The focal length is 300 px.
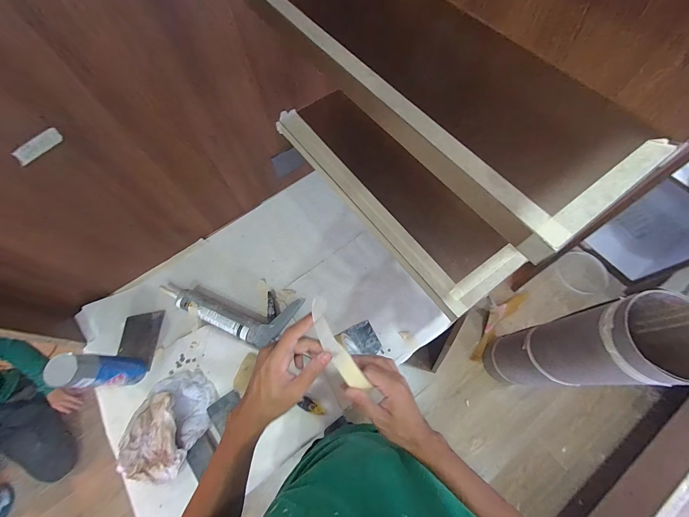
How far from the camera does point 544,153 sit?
0.487 meters

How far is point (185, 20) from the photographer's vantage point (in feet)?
1.641

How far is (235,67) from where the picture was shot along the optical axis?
60.0 cm

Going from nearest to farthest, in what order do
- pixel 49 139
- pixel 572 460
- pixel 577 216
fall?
1. pixel 577 216
2. pixel 49 139
3. pixel 572 460

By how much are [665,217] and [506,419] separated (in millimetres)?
1457

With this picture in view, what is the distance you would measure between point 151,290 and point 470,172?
0.880 m

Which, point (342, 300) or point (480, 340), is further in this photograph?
point (480, 340)

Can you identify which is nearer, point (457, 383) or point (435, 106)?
point (435, 106)

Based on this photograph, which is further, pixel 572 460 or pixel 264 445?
pixel 572 460

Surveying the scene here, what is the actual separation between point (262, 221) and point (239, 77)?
395 mm

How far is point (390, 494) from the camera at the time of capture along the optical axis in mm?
342

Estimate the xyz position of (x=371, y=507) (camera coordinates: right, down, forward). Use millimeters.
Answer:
(28, 267, 321)

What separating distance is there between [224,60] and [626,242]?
227.1cm

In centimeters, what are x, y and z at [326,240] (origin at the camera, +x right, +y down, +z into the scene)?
(-5.3, -5.4, 88.4)

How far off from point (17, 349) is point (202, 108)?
1.550 meters

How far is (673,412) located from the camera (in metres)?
1.205

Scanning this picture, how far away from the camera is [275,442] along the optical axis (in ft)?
2.286

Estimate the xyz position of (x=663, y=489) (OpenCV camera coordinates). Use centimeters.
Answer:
(103.6, 74.8, 97.4)

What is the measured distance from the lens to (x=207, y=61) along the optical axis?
0.563 metres

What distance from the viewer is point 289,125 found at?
29.56 inches

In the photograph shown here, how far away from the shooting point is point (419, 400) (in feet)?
4.729

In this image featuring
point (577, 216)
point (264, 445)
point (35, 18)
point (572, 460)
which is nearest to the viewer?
point (577, 216)

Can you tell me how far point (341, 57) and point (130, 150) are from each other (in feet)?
1.670
